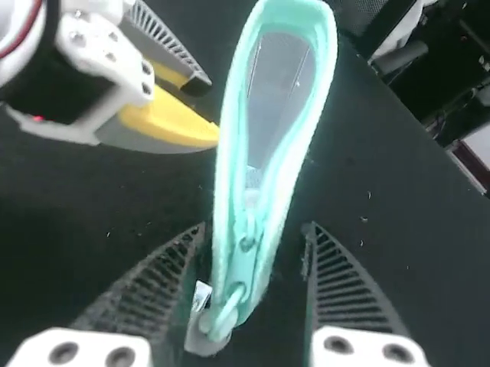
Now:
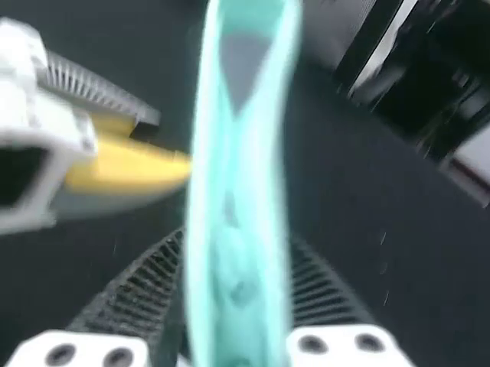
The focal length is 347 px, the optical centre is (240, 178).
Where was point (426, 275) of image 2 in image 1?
[394, 224]
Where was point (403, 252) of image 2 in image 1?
[377, 204]
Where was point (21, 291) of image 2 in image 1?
[64, 190]
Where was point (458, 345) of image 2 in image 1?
[411, 282]
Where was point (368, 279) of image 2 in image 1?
[344, 220]
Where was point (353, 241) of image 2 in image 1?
[336, 189]
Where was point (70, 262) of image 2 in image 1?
[103, 173]
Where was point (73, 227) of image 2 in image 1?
[107, 146]
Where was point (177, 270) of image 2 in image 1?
on the gripper
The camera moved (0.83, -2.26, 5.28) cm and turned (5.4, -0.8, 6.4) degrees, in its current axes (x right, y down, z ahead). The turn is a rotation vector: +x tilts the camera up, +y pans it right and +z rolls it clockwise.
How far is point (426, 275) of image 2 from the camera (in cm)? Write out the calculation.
In image 1: (394, 224)
Lens distortion: small
With the camera's turn undone = (394, 224) rotated by (-5.4, 0.8, -6.4) degrees = (408, 240)
Disparity in y = 240 - 275 = -35 px
Pixels from centre = 240 - 178 = 62 px
Depth = (focal length * move down - pixels from centre * move ahead) / disparity = (347 * (-2.26) - 62 * 5.28) / (-35) = (-784.22 - 327.36) / (-35) = -1111.58 / (-35) = 31.8 cm
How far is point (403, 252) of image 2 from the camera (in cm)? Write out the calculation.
In image 1: (377, 204)
Lens distortion: small
With the camera's turn undone = (377, 204) rotated by (-5.4, 0.8, -6.4) degrees = (388, 221)
Disparity in y = 221 - 252 = -31 px
Pixels from centre = 221 - 178 = 43 px
Depth = (focal length * move down - pixels from centre * move ahead) / disparity = (347 * (-2.26) - 43 * 5.28) / (-31) = (-784.22 - 227.04) / (-31) = -1011.26 / (-31) = 32.6 cm
